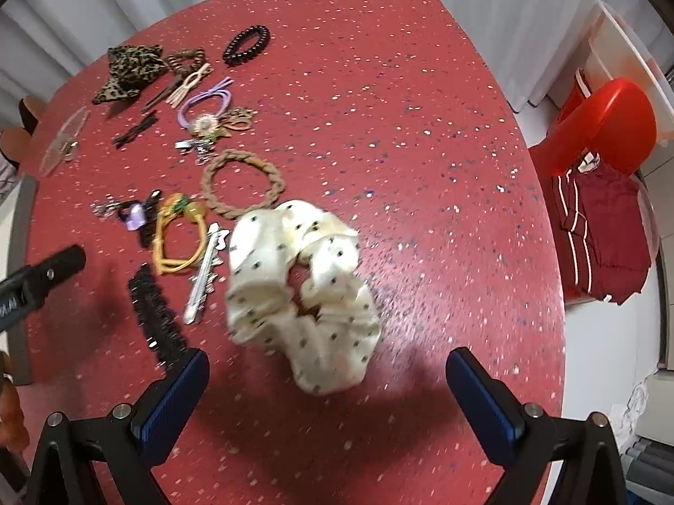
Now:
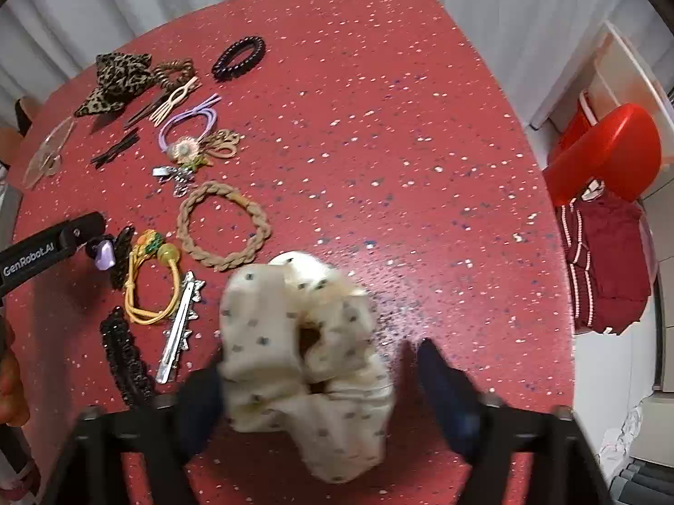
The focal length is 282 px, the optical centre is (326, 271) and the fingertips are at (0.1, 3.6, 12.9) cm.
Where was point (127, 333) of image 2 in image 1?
[154, 286]
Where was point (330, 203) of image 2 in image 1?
[334, 162]
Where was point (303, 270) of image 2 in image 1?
[300, 214]
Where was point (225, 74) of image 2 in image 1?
[235, 60]
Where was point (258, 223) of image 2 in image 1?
[274, 179]
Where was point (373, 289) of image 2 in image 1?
[373, 230]
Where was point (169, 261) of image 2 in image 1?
[196, 217]
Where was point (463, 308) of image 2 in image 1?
[453, 246]
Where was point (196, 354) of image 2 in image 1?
[220, 295]
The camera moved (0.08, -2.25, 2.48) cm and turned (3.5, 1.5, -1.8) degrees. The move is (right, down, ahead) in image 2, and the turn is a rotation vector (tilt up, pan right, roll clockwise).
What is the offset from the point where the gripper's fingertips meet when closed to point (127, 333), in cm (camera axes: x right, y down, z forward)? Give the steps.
Same point in image 1: (154, 286)
Lens distortion: too large to triangulate
Depth ≈ 13.7 cm
Right of the camera ≈ -12.2 cm
Down from the camera ≈ 3.8 cm
Offset = (right, down, depth) - fingertips = (-12.2, 3.8, 13.7) - (0.1, 3.6, 12.9) = (-12.3, 0.2, 0.8) cm
Is that point where the fingertips would close? no
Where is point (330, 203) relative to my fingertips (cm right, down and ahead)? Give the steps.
Same point in image 1: (334, 162)
Lens distortion: too large to triangulate
Depth ≈ 15.1 cm
Right of the camera = (x - centre x) · depth / focal length = (330 - 326) · 15.1 / 282 = 0.2 cm
Down from the camera = (y - centre y) · depth / focal length = (203 - 271) · 15.1 / 282 = -3.6 cm
Offset = (right, down, depth) - fingertips = (0.2, -3.6, 15.1) - (0.1, 3.6, 12.9) = (0.1, -7.2, 2.2) cm
Is that point where the fingertips would close? no
